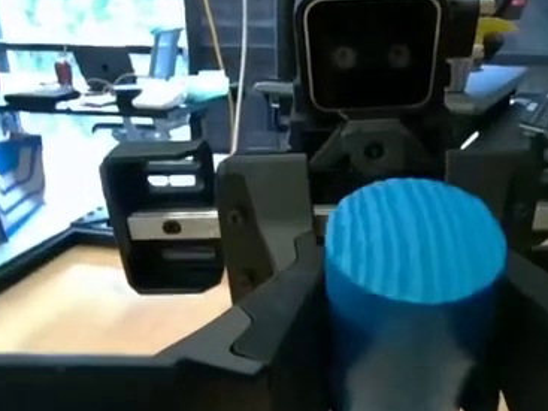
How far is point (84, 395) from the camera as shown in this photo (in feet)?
0.13

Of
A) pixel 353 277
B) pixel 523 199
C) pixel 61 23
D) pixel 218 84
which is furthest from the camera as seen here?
pixel 61 23

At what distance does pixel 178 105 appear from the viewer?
80.09 inches

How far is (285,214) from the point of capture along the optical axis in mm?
144

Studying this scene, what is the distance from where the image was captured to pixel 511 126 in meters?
0.87

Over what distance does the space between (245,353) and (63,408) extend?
0.086 feet

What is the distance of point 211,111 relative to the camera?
245.9 centimetres

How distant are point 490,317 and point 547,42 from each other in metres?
3.17

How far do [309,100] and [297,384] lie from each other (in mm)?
115

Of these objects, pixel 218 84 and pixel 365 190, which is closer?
pixel 365 190

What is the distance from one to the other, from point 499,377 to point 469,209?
0.03 m

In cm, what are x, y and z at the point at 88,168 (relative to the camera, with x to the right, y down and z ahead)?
(-121.1, -25.4, 340.8)

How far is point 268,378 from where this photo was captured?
5.8 cm

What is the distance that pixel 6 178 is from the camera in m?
2.90

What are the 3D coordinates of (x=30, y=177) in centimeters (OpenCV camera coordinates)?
(-141.8, -17.3, 307.4)

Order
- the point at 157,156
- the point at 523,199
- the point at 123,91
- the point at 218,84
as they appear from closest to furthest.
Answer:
the point at 523,199 < the point at 157,156 < the point at 123,91 < the point at 218,84

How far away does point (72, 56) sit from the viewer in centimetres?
257.1

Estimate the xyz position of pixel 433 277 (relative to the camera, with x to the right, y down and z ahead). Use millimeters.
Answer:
(24, 11, 71)

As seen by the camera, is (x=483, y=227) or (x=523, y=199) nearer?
(x=483, y=227)

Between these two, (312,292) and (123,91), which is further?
(123,91)

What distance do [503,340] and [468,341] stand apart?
1.3cm

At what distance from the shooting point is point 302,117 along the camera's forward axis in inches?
6.87

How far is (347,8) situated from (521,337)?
0.11 m
